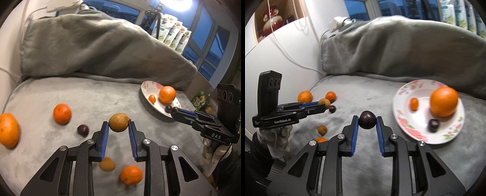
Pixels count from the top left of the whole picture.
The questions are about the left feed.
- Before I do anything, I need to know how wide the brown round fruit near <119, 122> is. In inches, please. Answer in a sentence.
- The real-world width of the brown round fruit near <119, 122> is close to 1.2 inches.
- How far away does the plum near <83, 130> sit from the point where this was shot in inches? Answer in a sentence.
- By my estimate, the plum near <83, 130> is 6.1 inches from the camera.
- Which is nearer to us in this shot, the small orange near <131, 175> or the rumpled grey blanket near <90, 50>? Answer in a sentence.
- The nearer to the camera, of the small orange near <131, 175> and the rumpled grey blanket near <90, 50>, is the small orange.
